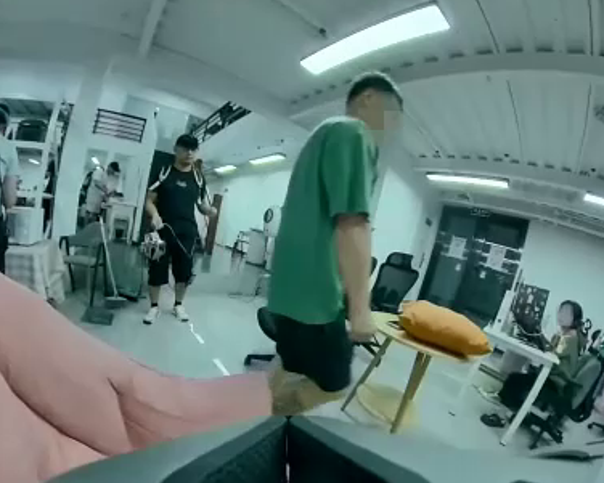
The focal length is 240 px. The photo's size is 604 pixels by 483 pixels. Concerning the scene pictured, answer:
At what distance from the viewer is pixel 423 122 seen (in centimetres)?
299.4

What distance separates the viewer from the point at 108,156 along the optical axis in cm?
571.6

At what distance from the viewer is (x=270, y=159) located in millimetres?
5051

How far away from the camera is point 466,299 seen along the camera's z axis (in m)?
4.509

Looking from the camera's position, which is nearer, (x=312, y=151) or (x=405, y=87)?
(x=312, y=151)

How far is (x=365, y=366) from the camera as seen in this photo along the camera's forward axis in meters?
2.031

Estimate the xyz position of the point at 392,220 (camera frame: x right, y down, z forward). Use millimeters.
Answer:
(1457, -364, 3915)

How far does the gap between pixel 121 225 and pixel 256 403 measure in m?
4.534

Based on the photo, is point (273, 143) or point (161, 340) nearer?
point (161, 340)

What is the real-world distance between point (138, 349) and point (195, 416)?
4.535 feet

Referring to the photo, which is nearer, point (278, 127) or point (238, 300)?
point (238, 300)

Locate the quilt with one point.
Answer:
(4, 401)

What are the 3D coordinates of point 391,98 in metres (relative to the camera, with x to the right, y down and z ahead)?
(0.308, -0.502, 0.806)

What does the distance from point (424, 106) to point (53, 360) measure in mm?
3508

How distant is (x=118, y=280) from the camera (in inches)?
87.32

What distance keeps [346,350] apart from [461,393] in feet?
5.132

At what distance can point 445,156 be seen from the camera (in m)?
3.619

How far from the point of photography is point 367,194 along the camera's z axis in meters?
0.623
